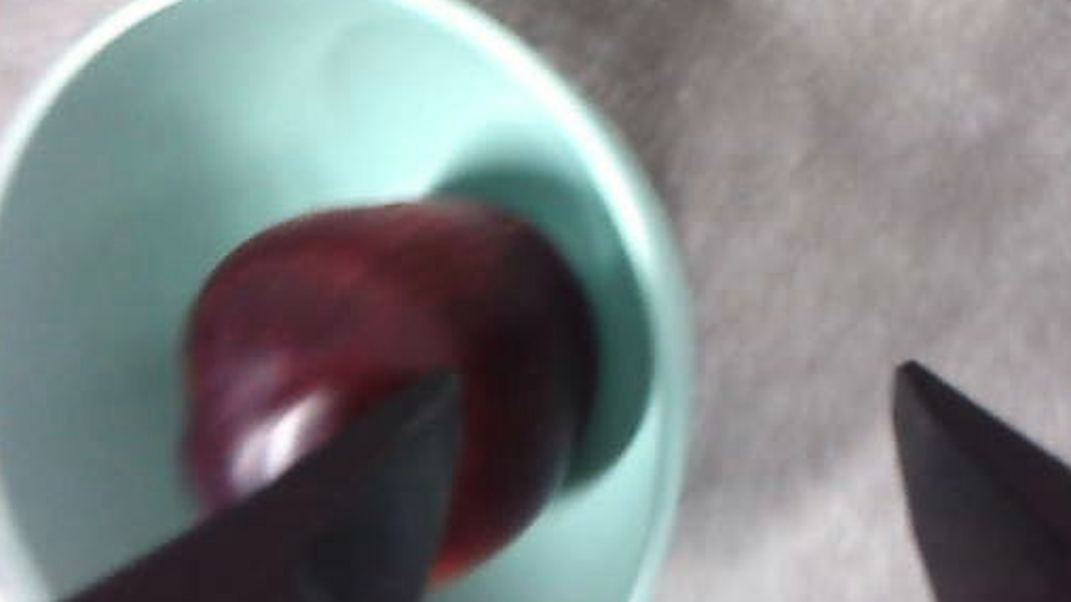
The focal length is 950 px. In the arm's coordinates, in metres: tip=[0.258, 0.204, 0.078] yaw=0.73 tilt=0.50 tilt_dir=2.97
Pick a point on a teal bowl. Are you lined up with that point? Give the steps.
Teal bowl: at (262, 91)
Going straight down, the gripper lands at: (679, 396)
Gap right in the image ≈ -0.075 m
Gap up in the image ≈ 0.042 m
Image right, in the arm's axes = (cos(yaw), sin(yaw)) = (cos(0.73), sin(0.73)) = (0.745, 0.667)
Image up, in the arm's axes = (-sin(yaw), cos(yaw)) = (-0.667, 0.745)
Move = gap right × image right + gap up × image up = -0.075 × (0.745, 0.667) + 0.042 × (-0.667, 0.745) = (-0.084, -0.019) m
Target = tip + move = (0.258, 0.204) + (-0.084, -0.019) = (0.174, 0.185) m
Length of the move = √((-0.084)² + (-0.019)²) = 0.086 m
Lined up (within 0.02 m)? 0.086 ≥ 0.02, so no
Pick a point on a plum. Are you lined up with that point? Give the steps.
Plum: at (328, 309)
Going straight down, the gripper lands at: (679, 396)
Gap right in the image ≈ -0.051 m
Gap up in the image ≈ 0.009 m
Image right, in the arm's axes = (cos(yaw), sin(yaw)) = (cos(0.73), sin(0.73)) = (0.745, 0.667)
Image up, in the arm's axes = (-sin(yaw), cos(yaw)) = (-0.667, 0.745)
Move = gap right × image right + gap up × image up = -0.051 × (0.745, 0.667) + 0.009 × (-0.667, 0.745) = (-0.044, -0.027) m
Target = tip + move = (0.258, 0.204) + (-0.044, -0.027) = (0.214, 0.177) m
Length of the move = √((-0.044)² + (-0.027)²) = 0.052 m
Lined up (within 0.02 m)? 0.052 ≥ 0.02, so no
